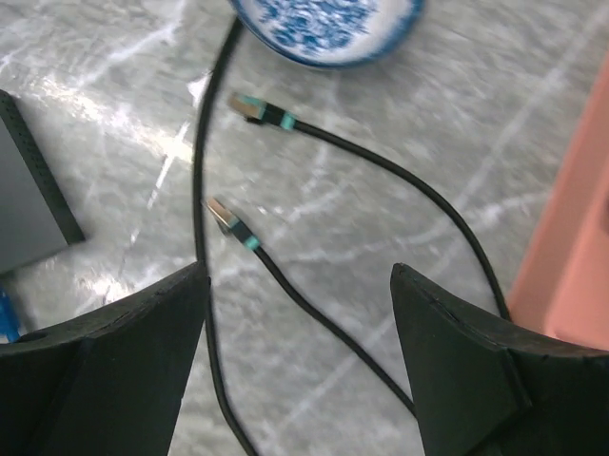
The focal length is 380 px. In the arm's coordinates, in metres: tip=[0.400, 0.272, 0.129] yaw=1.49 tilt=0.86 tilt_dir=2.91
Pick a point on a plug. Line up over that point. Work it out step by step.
Plug: pixel (228, 221)
Spot straight below the gripper: (278, 247)
Offset right in the picture: about -0.034 m
Offset up in the picture: about 0.017 m
Picture right, in the arm's axes = (cos(yaw), sin(yaw)) = (cos(1.49), sin(1.49)) = (0.081, 0.997)
Picture up, in the arm's axes = (-sin(yaw), cos(yaw)) = (-0.997, 0.081)
Move = offset right * picture right + offset up * picture up = -0.034 * (0.081, 0.997) + 0.017 * (-0.997, 0.081) = (-0.020, -0.033) m
Target = tip + move = (0.400, 0.272) + (-0.020, -0.033) = (0.380, 0.239) m
Distance to move = sqrt((-0.020)^2 + (-0.033)^2) = 0.039 m
Lined up already (within 0.02 m)? 0.039 >= 0.02, so no
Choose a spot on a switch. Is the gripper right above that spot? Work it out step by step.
Switch: pixel (29, 194)
Spot straight below the gripper: (278, 247)
Offset right in the picture: about -0.142 m
Offset up in the picture: about 0.035 m
Picture right, in the arm's axes = (cos(yaw), sin(yaw)) = (cos(1.49), sin(1.49)) = (0.081, 0.997)
Picture up, in the arm's axes = (-sin(yaw), cos(yaw)) = (-0.997, 0.081)
Move = offset right * picture right + offset up * picture up = -0.142 * (0.081, 0.997) + 0.035 * (-0.997, 0.081) = (-0.046, -0.139) m
Target = tip + move = (0.400, 0.272) + (-0.046, -0.139) = (0.354, 0.133) m
Distance to move = sqrt((-0.046)^2 + (-0.139)^2) = 0.146 m
Lined up (within 0.02 m)? 0.146 >= 0.02, so no
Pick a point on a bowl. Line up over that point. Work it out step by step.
Bowl: pixel (323, 24)
Spot straight below the gripper: (278, 247)
Offset right in the picture: about 0.028 m
Offset up in the picture: about 0.148 m
Picture right, in the arm's axes = (cos(yaw), sin(yaw)) = (cos(1.49), sin(1.49)) = (0.081, 0.997)
Picture up, in the arm's axes = (-sin(yaw), cos(yaw)) = (-0.997, 0.081)
Move = offset right * picture right + offset up * picture up = 0.028 * (0.081, 0.997) + 0.148 * (-0.997, 0.081) = (-0.145, 0.040) m
Target = tip + move = (0.400, 0.272) + (-0.145, 0.040) = (0.255, 0.312) m
Distance to move = sqrt((-0.145)^2 + 0.040^2) = 0.150 m
Lined up already (within 0.02 m)? 0.150 >= 0.02, so no
